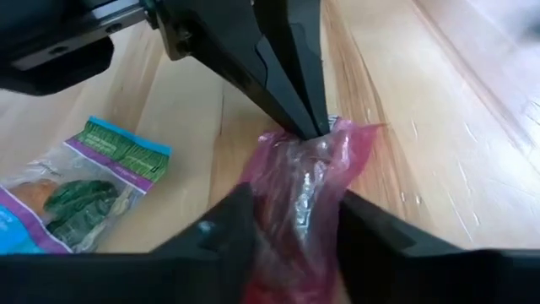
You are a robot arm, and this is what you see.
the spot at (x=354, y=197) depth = 9.0 cm.
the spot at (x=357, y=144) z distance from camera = 10.7 cm.
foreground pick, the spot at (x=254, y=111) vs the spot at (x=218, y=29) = The spot at (x=218, y=29).
